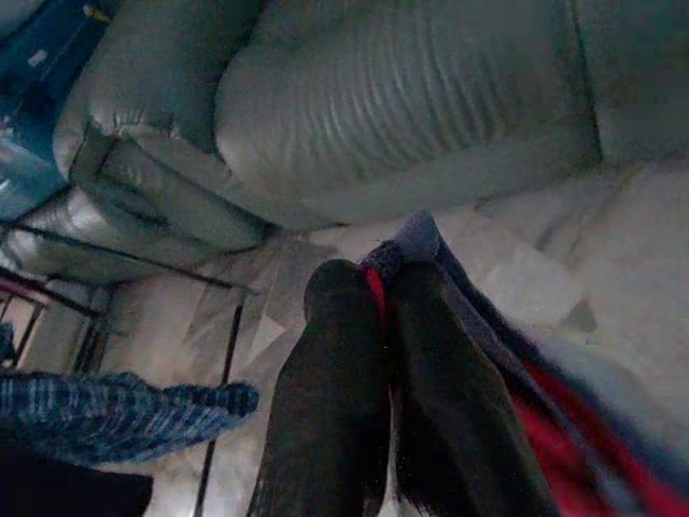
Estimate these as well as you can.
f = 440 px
Operator: The grey-green padded leather sofa @ <388, 97> and the blue plaid shirt @ <109, 414>: distance?
(A) 138 mm (B) 445 mm (C) 248 mm
Robot: (B)
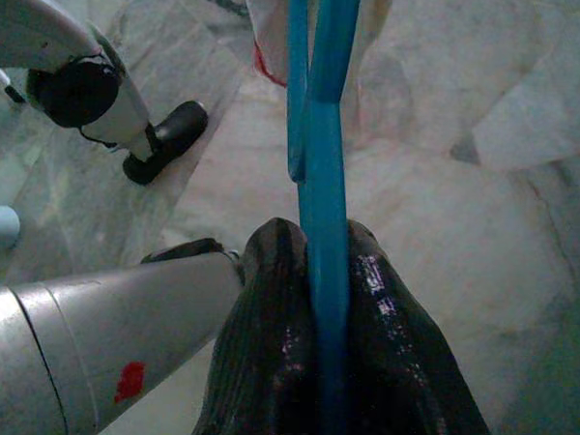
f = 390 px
Operator: The bar @ <323, 169> and the spot at <558, 303>: distance?
(A) 667 mm (B) 150 mm (C) 317 mm (D) 1407 mm
Robot: (A)
